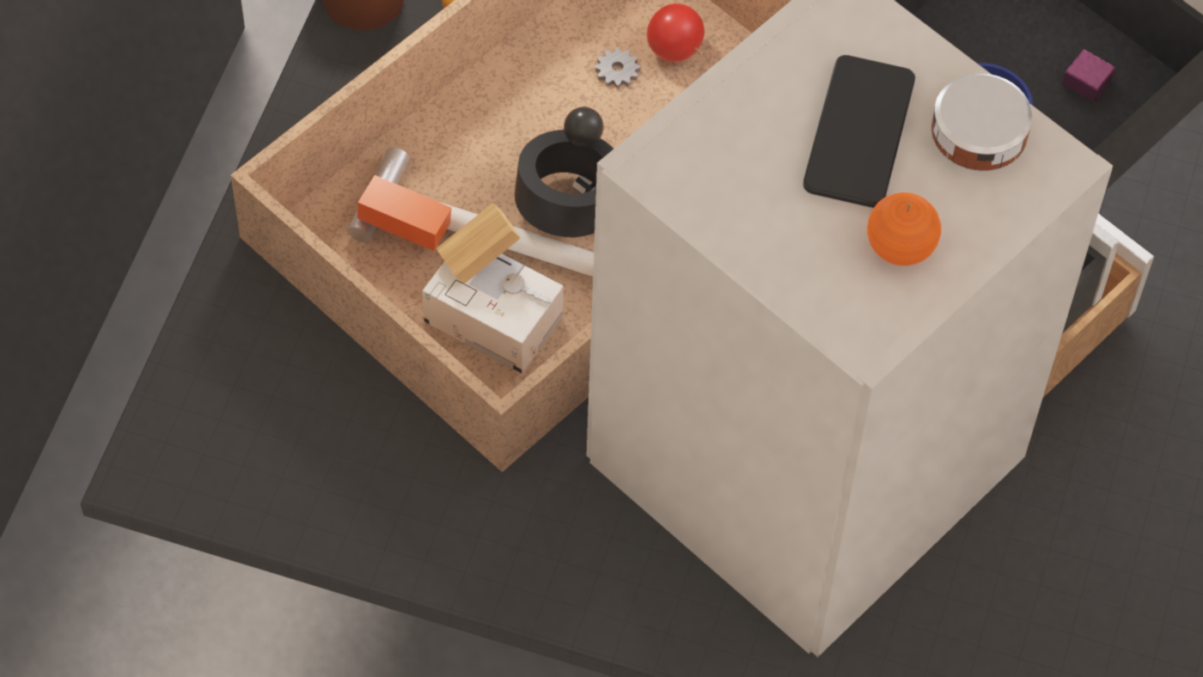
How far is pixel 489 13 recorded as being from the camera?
3.248 meters

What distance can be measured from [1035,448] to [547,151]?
23.69 inches

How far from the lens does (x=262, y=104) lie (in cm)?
402.0

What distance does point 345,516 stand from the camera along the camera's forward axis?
3011mm

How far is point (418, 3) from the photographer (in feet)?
10.969

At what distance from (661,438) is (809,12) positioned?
453mm

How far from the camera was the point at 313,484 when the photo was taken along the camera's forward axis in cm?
303.0

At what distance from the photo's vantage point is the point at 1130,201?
10.591 feet

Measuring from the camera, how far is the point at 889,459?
2669 mm

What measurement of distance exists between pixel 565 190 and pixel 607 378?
399 mm

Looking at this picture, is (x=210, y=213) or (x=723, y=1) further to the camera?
(x=210, y=213)

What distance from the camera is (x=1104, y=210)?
322.2 cm

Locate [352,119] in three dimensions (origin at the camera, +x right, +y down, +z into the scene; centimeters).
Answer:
(-26.5, -23.3, 317.0)

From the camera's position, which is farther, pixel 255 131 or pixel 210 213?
pixel 210 213

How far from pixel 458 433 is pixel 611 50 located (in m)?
0.513

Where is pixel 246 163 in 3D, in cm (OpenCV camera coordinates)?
(-36.9, -18.1, 308.4)

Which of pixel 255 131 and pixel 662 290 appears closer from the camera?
pixel 662 290
